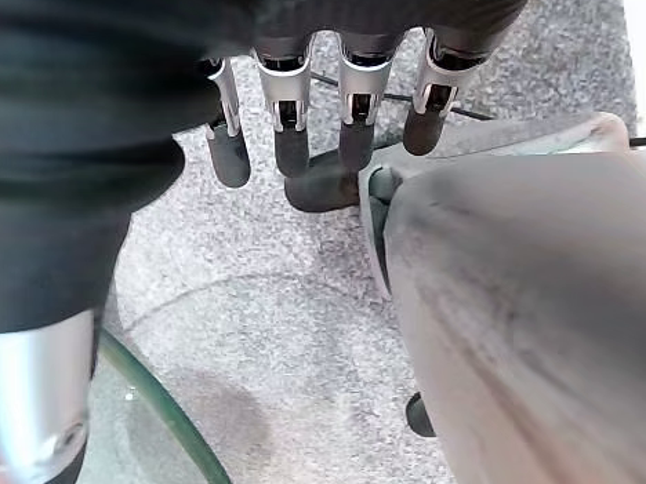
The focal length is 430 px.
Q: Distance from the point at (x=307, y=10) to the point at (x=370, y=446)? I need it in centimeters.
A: 64.6 centimeters.
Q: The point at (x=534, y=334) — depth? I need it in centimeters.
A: 8.7 centimeters.
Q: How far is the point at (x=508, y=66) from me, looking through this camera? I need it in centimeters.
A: 50.7 centimeters.
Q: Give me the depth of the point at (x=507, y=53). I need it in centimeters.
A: 50.3 centimeters.
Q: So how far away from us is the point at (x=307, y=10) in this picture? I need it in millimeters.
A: 73 millimeters.
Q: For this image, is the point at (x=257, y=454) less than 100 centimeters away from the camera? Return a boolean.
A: True
